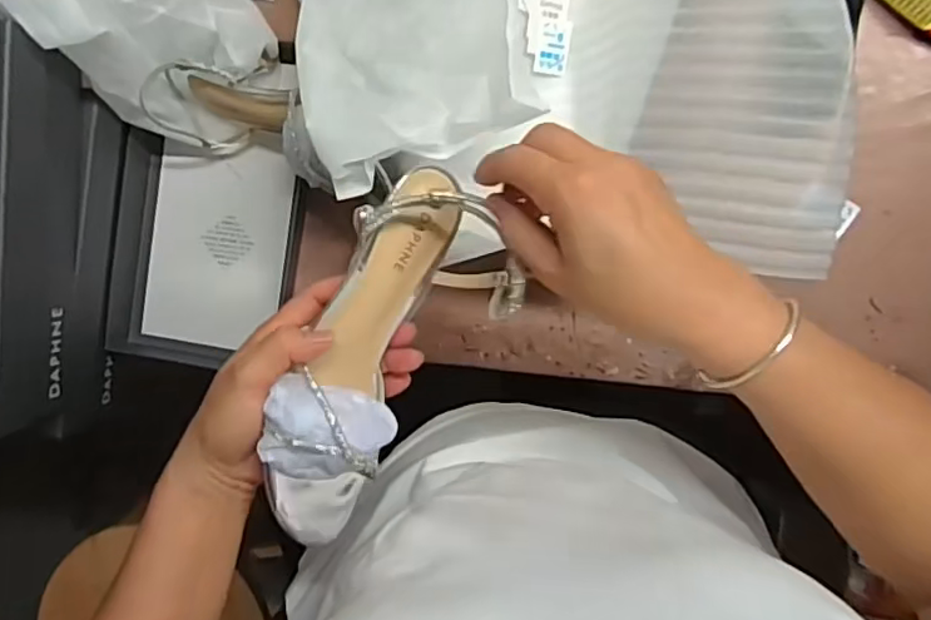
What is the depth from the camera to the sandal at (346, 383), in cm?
42.0
